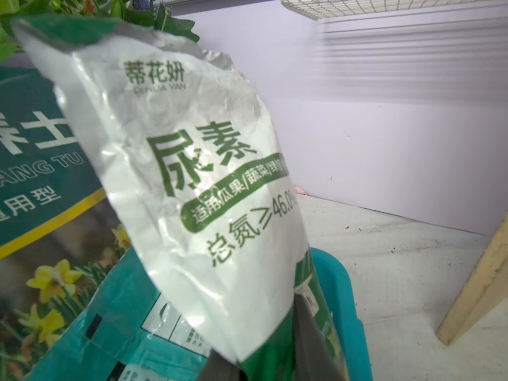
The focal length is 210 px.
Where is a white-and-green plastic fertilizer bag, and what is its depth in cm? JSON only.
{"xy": [167, 116], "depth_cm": 6.9}
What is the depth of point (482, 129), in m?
0.313
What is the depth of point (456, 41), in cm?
29.1
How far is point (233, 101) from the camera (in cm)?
8.9
